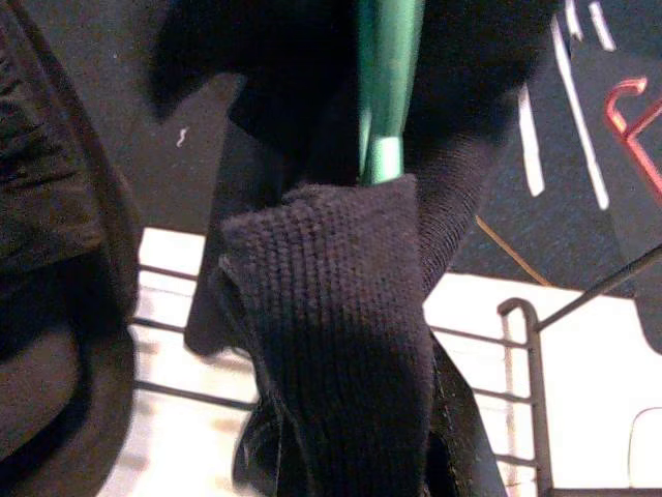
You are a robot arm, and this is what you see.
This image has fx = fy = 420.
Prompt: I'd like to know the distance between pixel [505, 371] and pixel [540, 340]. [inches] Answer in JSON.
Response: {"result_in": 4.5}

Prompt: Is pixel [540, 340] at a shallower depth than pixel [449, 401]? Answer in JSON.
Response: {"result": false}

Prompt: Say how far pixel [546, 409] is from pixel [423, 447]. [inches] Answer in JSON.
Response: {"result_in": 37.2}

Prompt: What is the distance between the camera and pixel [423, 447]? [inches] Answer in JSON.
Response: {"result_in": 2.4}

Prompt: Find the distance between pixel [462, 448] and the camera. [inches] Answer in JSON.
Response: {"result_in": 2.5}

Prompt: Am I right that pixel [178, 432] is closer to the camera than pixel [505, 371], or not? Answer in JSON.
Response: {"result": true}

